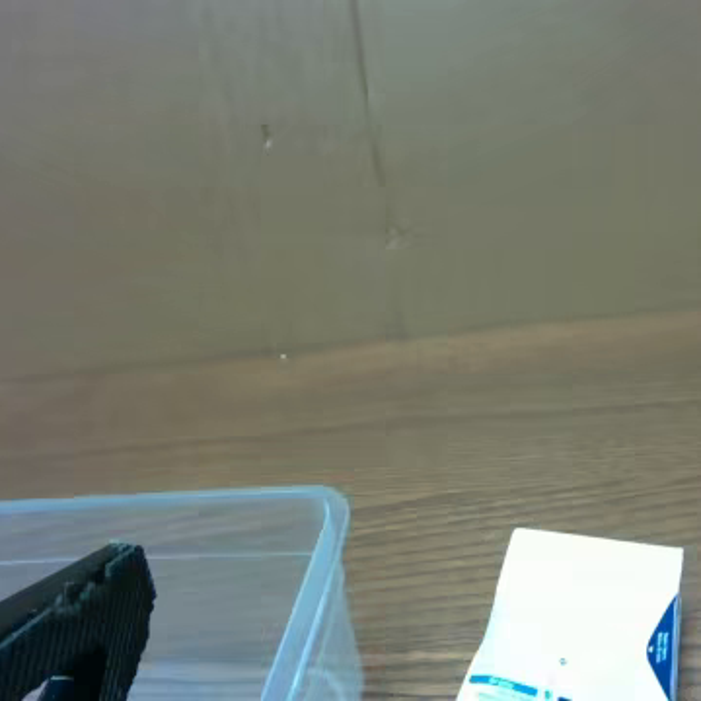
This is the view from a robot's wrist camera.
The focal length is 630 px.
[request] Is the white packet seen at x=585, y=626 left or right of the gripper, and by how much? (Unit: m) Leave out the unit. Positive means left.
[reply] -0.058
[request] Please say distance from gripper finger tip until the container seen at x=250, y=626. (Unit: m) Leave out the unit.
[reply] 0.262
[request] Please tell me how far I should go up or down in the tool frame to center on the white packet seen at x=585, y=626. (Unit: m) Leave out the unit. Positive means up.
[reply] -0.142
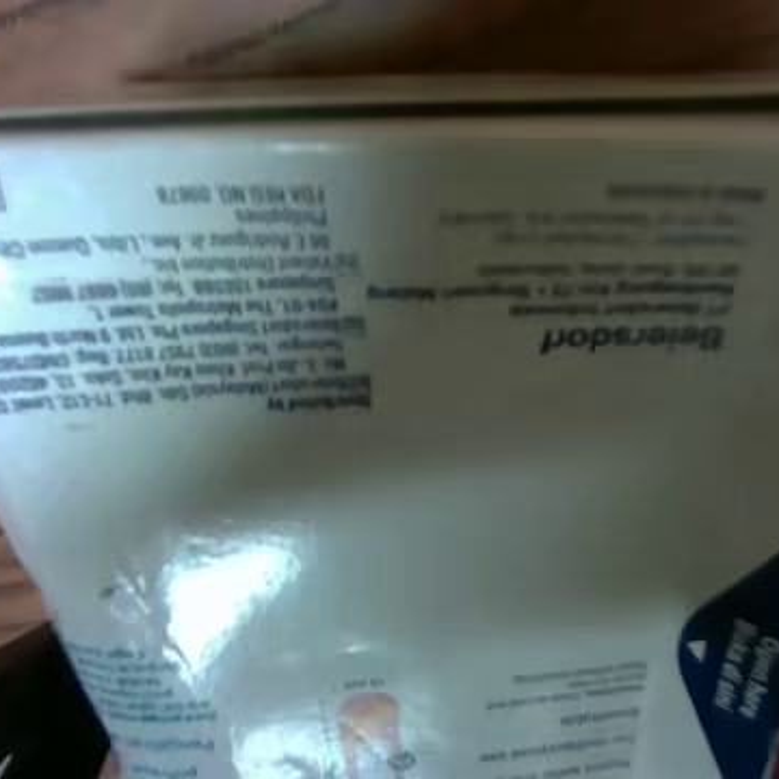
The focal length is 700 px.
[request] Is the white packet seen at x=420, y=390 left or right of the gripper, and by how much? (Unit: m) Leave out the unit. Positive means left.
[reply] +0.002
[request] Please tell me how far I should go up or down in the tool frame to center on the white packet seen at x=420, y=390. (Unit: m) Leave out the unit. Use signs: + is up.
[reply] +0.048
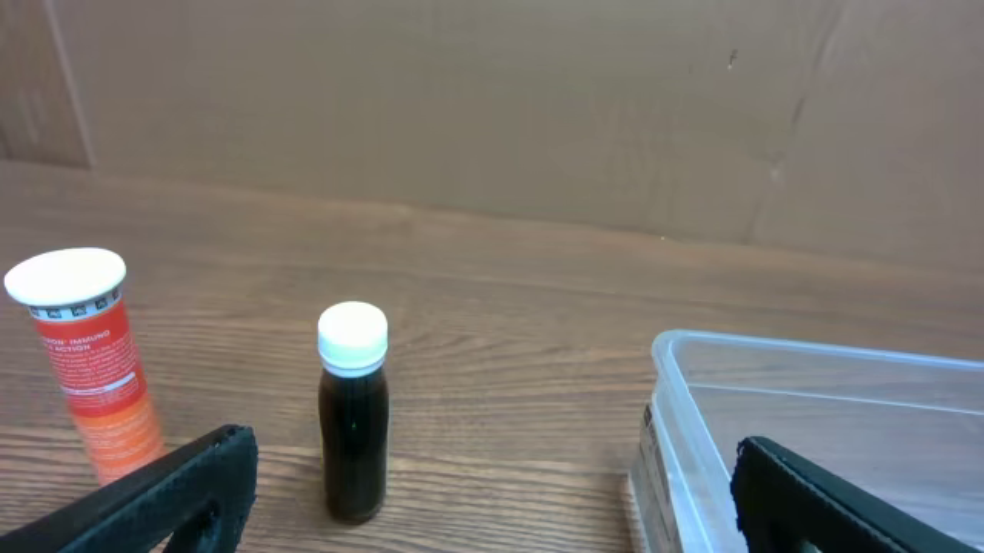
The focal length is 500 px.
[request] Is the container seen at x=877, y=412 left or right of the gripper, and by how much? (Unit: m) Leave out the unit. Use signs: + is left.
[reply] -0.227
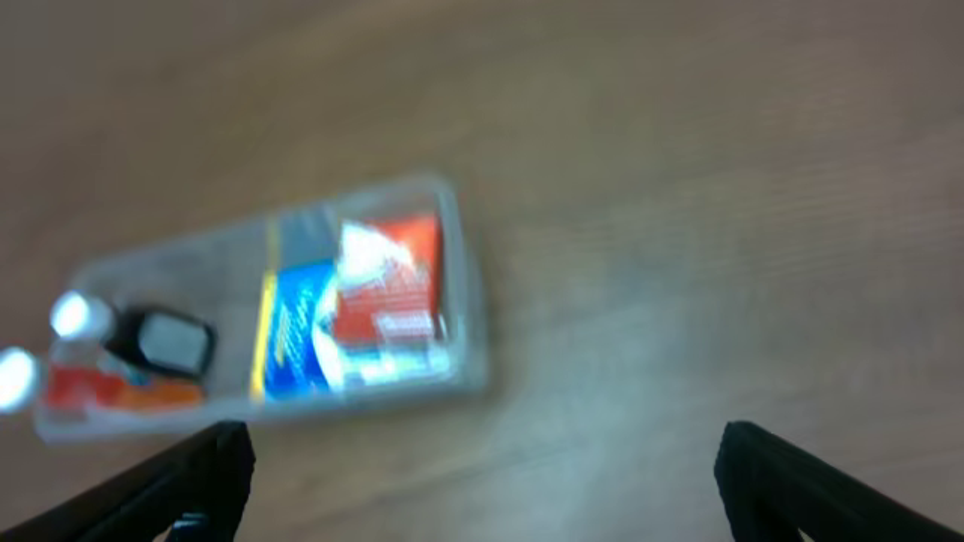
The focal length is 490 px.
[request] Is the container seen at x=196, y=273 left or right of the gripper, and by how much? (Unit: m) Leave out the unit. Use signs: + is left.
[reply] +0.236
